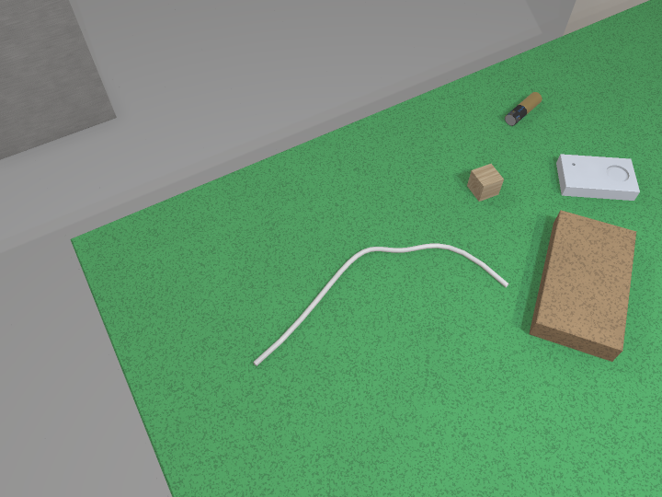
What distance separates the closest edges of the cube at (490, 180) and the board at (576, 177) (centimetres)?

8.0

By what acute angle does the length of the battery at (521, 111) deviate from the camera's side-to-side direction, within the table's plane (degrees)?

46

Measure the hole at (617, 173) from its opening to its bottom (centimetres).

0.3

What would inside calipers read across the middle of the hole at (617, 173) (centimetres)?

2.8

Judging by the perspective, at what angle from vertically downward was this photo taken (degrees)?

35

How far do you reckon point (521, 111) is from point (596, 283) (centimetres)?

28.5

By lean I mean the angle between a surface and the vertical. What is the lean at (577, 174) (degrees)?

90

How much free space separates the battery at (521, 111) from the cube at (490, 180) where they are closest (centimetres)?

10.8

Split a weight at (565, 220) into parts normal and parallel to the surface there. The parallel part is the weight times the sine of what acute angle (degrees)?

0

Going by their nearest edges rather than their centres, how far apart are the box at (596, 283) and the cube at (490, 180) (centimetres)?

7.6

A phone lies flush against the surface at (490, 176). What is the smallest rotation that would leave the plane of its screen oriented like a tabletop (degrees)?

0

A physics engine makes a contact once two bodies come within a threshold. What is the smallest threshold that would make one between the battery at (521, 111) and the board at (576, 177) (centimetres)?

7.9

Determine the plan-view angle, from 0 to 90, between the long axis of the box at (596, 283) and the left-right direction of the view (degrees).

68

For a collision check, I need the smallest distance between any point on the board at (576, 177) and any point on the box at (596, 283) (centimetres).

5.0

